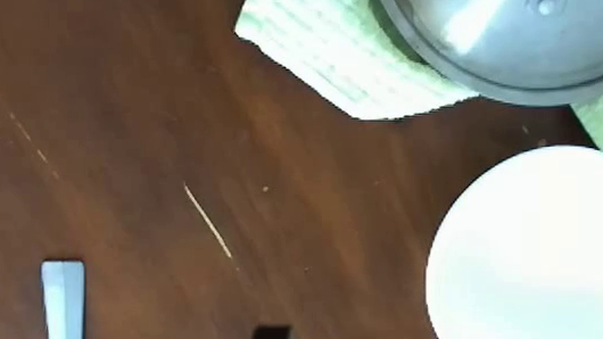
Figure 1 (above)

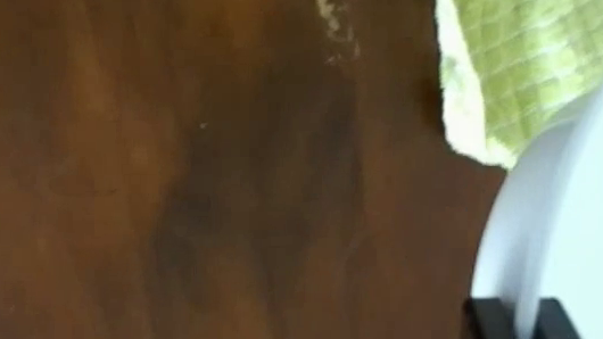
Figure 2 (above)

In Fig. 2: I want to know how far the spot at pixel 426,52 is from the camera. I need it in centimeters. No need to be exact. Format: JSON {"value_cm": 30}
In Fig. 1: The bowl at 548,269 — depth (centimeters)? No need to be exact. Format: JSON {"value_cm": 46}
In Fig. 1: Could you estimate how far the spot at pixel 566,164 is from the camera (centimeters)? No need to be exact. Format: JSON {"value_cm": 42}
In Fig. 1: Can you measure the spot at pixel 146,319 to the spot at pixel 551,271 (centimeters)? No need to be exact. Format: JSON {"value_cm": 22}
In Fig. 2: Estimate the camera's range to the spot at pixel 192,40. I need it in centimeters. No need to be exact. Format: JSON {"value_cm": 26}
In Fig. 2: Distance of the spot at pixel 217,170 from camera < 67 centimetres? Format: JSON {"value": true}
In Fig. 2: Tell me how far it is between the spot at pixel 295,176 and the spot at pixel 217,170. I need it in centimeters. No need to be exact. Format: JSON {"value_cm": 3}
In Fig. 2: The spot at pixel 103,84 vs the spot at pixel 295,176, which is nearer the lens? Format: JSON {"value": "spot at pixel 103,84"}
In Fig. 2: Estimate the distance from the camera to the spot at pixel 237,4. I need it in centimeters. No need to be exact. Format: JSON {"value_cm": 26}
